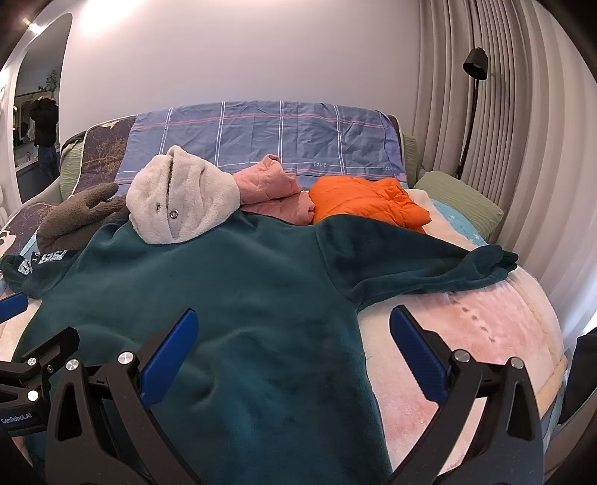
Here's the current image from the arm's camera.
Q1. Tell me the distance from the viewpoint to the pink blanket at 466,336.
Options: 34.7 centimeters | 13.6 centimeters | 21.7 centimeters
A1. 21.7 centimeters

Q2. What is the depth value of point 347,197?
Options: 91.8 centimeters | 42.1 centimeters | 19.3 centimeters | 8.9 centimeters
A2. 42.1 centimeters

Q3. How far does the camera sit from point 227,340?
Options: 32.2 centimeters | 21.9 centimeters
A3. 21.9 centimeters

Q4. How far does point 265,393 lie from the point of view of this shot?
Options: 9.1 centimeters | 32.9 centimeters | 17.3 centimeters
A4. 17.3 centimeters

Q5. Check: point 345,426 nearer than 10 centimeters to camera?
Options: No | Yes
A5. No

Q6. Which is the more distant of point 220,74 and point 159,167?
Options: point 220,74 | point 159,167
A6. point 220,74

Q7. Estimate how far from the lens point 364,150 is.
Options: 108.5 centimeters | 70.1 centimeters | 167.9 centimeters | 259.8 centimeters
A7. 108.5 centimeters

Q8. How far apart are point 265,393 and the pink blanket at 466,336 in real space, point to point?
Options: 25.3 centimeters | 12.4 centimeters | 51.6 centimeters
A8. 25.3 centimeters

